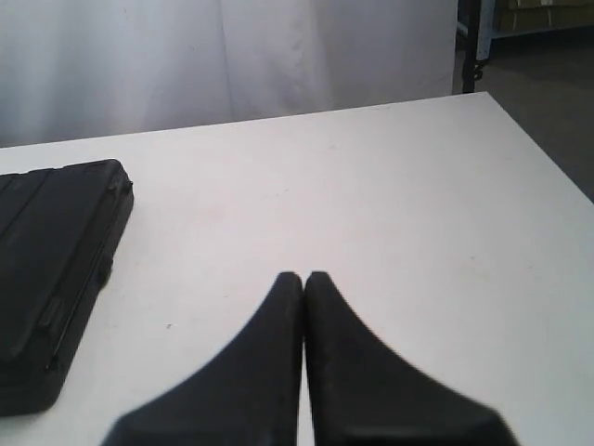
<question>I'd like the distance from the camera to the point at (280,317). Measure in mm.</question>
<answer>About 91 mm from the camera.</answer>
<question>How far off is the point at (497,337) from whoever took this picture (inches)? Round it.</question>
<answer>Roughly 13 in.</answer>
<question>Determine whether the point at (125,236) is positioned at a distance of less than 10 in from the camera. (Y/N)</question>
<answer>N</answer>
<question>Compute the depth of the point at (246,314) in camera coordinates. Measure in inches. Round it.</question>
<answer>I'd estimate 15 in.</answer>
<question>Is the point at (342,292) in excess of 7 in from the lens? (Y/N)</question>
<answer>Y</answer>
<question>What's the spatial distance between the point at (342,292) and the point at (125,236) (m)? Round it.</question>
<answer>Roughly 0.24 m.</answer>
